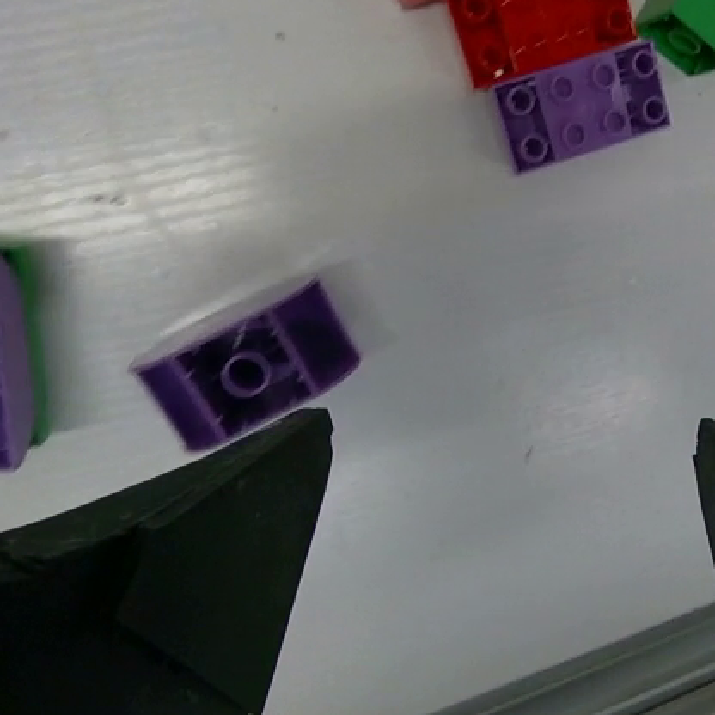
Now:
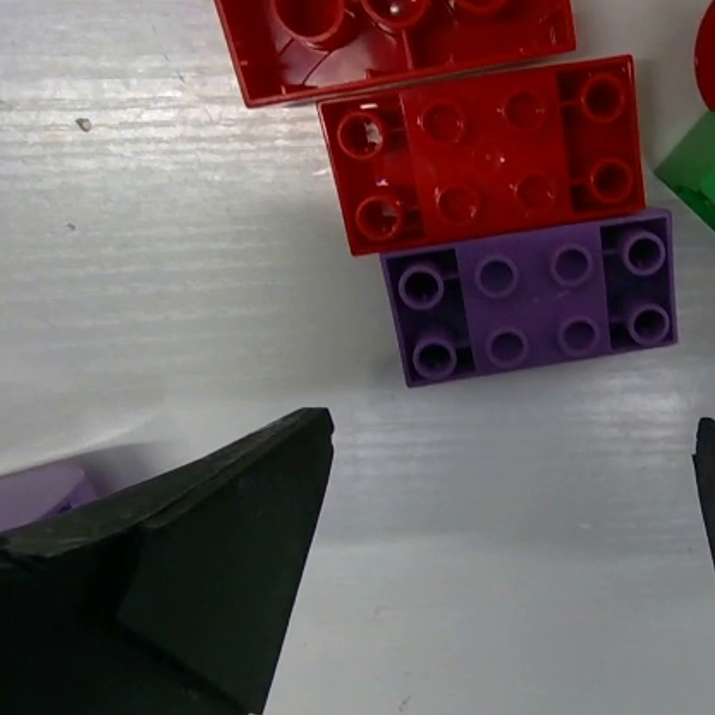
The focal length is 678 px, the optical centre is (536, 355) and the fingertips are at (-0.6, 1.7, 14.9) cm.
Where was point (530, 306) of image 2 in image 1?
[584, 105]
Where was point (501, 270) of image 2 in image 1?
[565, 84]
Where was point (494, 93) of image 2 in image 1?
out of view
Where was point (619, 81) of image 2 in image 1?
out of view
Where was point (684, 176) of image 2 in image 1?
[654, 18]
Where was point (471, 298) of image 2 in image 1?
[549, 105]
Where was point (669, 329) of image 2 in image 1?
[665, 112]
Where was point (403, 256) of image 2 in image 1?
[505, 84]
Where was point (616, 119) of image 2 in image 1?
out of view
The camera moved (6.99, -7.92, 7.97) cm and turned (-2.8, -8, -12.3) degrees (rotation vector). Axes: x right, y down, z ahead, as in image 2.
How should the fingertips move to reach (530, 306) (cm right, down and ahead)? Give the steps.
Same point in image 1: (584, 105)
Lens distortion: small
Corrected for the turn = (584, 105) rotated by (2.8, 8, 12.3) degrees = (741, 87)
Disparity in y = 87 - 306 = -219 px
Pixels from centre = 87 - 355 = -268 px
Depth = (focal length * move down - pixels from centre * move ahead) / disparity = (678 * (-7.92) - (-268) * 7.97) / (-219) = (-5369.76 - (-2135.96)) / (-219) = -3233.8 / (-219) = 14.8 cm
Right of the camera = (x - centre x) * depth / focal length = (530 - 536) * 14.8 / 678 = -0.1 cm
Down from the camera = (y - centre y) * depth / focal length = (306 - 355) * 14.8 / 678 = -1.1 cm
From the fingertips = (right, down, depth) - fingertips = (-0.1, -1.1, 14.8) - (-0.6, 1.7, 14.9) = (0.5, -2.8, -0.1) cm
Between the fingers? no
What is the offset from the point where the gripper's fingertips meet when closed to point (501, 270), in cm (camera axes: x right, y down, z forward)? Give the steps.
Same point in image 1: (565, 84)
Lens distortion: small
Corrected for the turn = (565, 84) rotated by (2.8, 8, 12.3) degrees = (726, 62)
Disparity in x = 726 - 501 = 225 px
Pixels from centre = 726 - 536 = 190 px
Depth = (focal length * move right - pixels from centre * move ahead) / disparity = (678 * 6.99 - 190 * 7.97) / 225 = (4739.22 - 1514.3) / 225 = 3224.92 / 225 = 14.3 cm
Right of the camera = (x - centre x) * depth / focal length = (501 - 536) * 14.3 / 678 = -0.7 cm
Down from the camera = (y - centre y) * depth / focal length = (270 - 355) * 14.3 / 678 = -1.8 cm
From the fingertips = (right, down, depth) - fingertips = (-0.7, -1.8, 14.3) - (-0.6, 1.7, 14.9) = (-0.1, -3.5, -0.6) cm
Between the fingers? no
